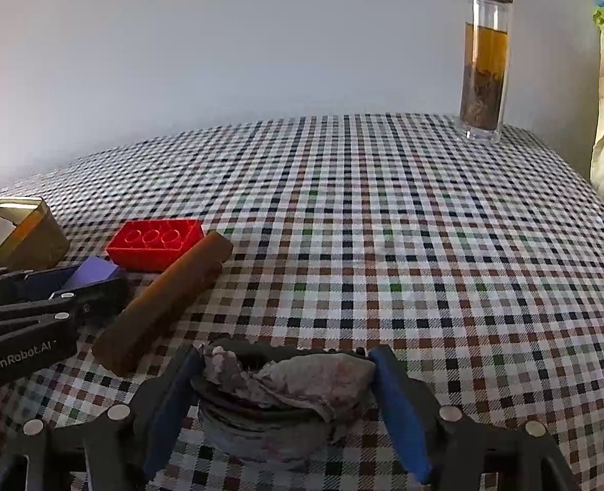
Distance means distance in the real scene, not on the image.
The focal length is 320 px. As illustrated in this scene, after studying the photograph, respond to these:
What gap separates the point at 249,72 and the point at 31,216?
0.992 ft

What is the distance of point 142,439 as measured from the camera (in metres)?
0.059

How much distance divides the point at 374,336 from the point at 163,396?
10.4 centimetres

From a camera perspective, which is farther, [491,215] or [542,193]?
[542,193]

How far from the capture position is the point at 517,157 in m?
0.294

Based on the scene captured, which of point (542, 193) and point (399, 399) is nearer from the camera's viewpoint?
point (399, 399)

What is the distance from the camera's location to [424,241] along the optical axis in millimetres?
197

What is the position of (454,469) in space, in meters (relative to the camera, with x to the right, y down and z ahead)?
(0.035, 0.048, 0.050)

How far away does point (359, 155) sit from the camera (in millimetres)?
295

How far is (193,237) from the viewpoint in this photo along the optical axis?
18.6 centimetres

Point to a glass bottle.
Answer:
(484, 63)

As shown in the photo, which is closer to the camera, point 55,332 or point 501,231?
point 55,332

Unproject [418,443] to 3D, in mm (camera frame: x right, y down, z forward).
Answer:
(31, 50, 66)

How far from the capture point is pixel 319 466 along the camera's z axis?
0.336 ft

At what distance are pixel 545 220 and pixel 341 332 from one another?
20.7cm

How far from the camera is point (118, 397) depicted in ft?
0.412

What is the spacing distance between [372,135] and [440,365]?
271mm

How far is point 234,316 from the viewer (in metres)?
0.163
